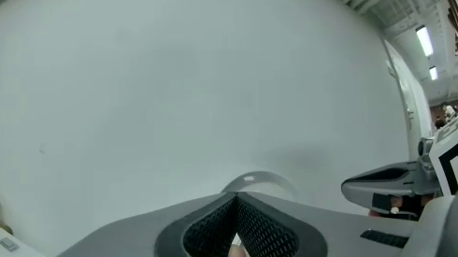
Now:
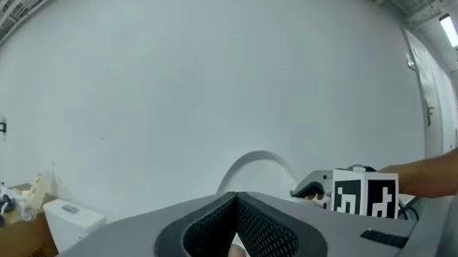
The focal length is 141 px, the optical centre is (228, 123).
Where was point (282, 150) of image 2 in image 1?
[282, 167]
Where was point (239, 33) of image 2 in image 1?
[226, 18]
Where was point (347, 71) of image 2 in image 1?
[343, 73]
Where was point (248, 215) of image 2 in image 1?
on the gripper
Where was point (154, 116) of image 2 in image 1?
[104, 119]
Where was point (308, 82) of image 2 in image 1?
[307, 82]
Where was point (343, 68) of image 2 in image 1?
[339, 70]
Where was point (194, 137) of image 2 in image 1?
[160, 152]
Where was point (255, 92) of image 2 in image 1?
[246, 90]
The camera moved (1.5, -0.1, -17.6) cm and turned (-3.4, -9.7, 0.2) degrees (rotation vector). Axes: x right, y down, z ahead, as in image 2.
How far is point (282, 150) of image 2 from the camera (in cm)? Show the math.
Match in image 1: (282, 167)
Lens distortion: small
Corrected for the turn = (282, 167) rotated by (3.4, 9.7, -0.2) degrees = (310, 161)
Shift in x = 310 - 282 = 28 px
Pixels from centre = 310 - 228 = 82 px
Depth = (focal length * move right - pixels from centre * move ahead) / shift = (141 * 1.5 - 82 * (-17.6)) / 28 = (211.5 - (-1443.2)) / 28 = 1654.7 / 28 = 59.1 cm
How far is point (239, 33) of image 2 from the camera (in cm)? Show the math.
Match in image 1: (226, 18)
Lens distortion: too large to triangulate
Estimated depth ~ 64.2 cm
